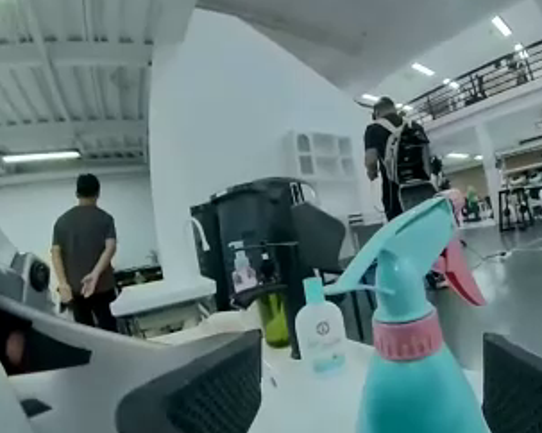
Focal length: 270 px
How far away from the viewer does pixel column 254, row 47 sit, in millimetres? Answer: 3210 millimetres
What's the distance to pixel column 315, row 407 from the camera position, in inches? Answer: 10.3 inches
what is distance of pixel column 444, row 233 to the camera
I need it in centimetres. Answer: 11.6 centimetres
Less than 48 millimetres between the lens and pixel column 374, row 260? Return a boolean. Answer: false
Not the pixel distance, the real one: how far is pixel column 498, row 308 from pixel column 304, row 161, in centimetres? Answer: 252.7 centimetres
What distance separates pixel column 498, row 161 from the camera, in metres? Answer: 4.117 metres
